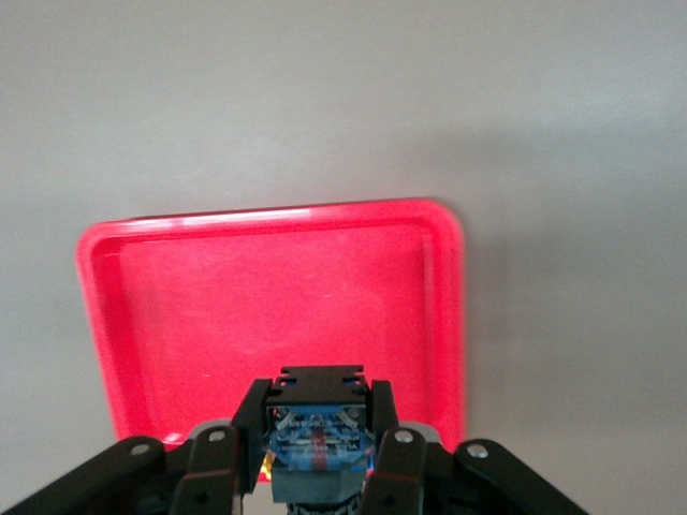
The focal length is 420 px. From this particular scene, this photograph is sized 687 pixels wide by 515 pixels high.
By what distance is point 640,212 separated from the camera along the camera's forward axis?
35.6 cm

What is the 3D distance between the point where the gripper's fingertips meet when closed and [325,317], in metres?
0.23

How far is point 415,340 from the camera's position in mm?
392

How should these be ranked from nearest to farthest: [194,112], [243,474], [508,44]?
1. [243,474]
2. [508,44]
3. [194,112]

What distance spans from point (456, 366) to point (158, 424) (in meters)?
0.31

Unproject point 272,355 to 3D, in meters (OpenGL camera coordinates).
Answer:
(-0.073, -0.091, -0.405)

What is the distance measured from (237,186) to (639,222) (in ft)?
1.16

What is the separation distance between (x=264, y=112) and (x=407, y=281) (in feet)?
0.64

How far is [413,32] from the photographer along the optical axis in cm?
33.2

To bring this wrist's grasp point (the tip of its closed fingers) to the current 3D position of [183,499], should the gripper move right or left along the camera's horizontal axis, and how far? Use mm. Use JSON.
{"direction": "left", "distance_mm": 23}

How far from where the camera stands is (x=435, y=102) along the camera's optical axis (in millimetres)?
343

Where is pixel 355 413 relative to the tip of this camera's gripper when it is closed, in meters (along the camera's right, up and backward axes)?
(0.013, 0.012, 0.026)

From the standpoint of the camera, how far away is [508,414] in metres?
0.41

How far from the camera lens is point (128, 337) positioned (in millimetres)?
402

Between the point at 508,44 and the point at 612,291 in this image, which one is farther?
the point at 612,291

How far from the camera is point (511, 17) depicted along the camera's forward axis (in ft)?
1.07

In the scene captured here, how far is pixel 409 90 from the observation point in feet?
1.12

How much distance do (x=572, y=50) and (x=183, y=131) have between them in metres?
0.33

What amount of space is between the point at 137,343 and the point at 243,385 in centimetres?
11.1

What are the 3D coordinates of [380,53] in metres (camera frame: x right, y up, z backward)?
(0.027, 0.170, -0.337)

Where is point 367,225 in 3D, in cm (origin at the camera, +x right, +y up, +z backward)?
(1.8, 3.2, -36.6)

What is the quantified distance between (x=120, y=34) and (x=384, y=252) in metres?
0.29

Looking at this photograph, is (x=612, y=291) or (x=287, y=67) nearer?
(x=287, y=67)

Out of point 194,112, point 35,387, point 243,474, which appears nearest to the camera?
point 243,474

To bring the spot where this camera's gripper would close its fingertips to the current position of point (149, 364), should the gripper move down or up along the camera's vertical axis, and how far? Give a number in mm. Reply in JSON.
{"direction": "down", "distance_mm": 40}

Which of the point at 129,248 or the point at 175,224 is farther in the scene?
the point at 129,248

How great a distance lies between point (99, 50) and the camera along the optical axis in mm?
349
